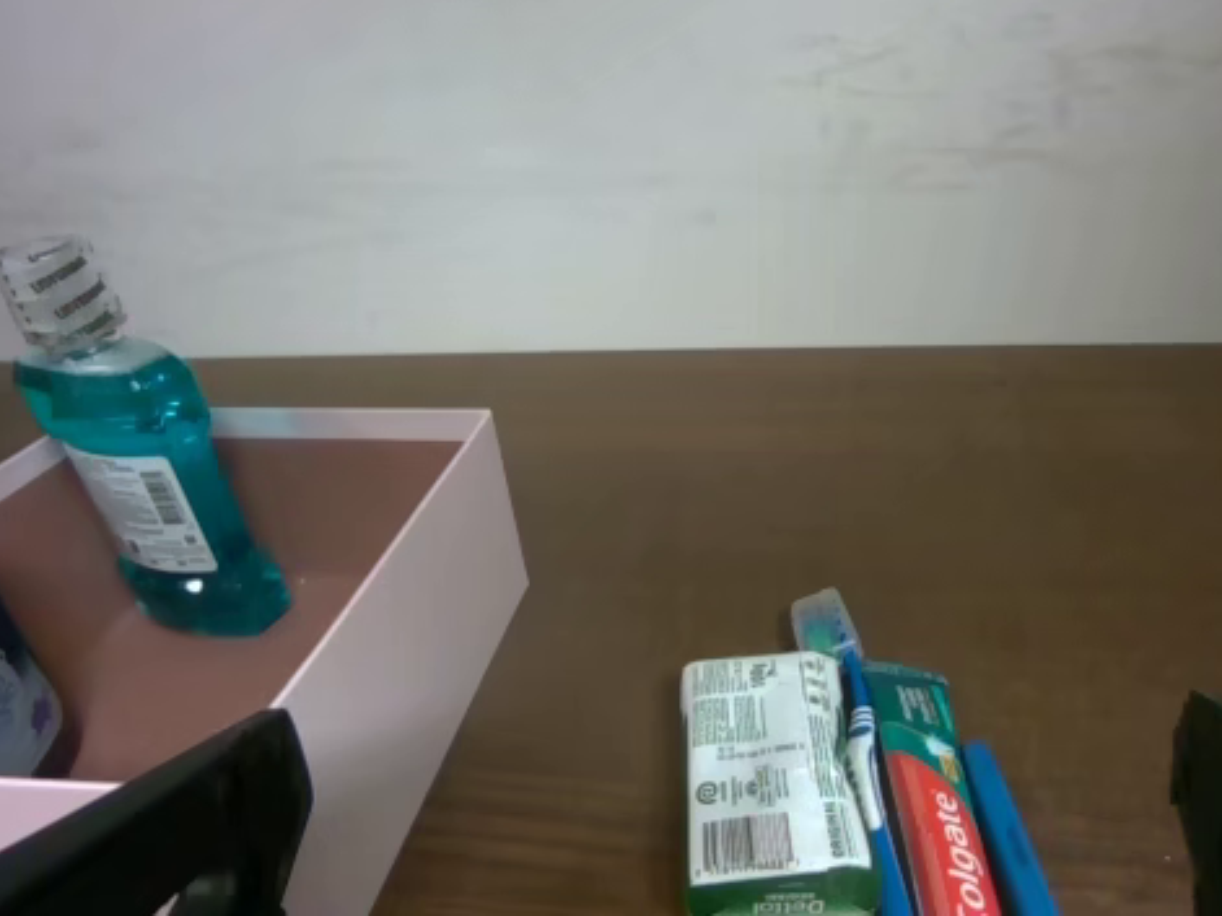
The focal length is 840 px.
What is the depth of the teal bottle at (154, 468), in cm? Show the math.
Actual span ~ 17.7 cm
Opposite edges: (29, 243), (246, 633)
Apparent span = sqrt((246 - 29)**2 + (633 - 243)**2) = 446 px
Distance = focal length * actual span / apparent span = 840 * 17.7 / 446 = 33.3 cm
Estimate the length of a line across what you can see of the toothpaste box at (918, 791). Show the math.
Actual span ~ 2.6 cm
Opposite edges: (891, 798), (967, 780)
Apparent span = sqrt((967 - 891)**2 + (798 - 780)**2) = 78 px
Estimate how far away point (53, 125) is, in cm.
60.6
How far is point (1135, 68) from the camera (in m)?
0.512
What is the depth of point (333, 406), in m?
0.590
